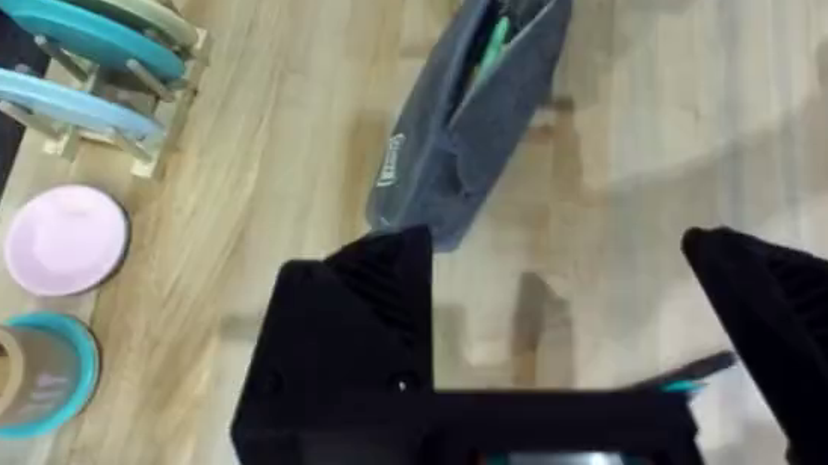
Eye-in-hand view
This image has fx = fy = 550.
Check whether the pink round disc measures more than 6.3 centimetres from side to side. Answer yes or no. Answer: Yes
What distance separates the pink round disc from the camera? A rough figure will do. Answer: 39 centimetres
